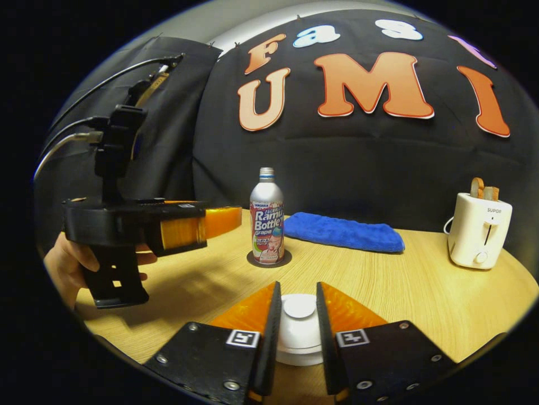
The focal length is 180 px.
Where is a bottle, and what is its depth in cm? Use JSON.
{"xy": [265, 197], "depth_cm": 31.2}
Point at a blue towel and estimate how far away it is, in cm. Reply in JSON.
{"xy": [308, 226], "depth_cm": 52.1}
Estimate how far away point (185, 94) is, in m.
0.625
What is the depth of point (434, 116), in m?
0.327
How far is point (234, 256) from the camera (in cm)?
37.7
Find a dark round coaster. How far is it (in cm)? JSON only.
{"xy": [288, 255], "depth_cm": 39.3}
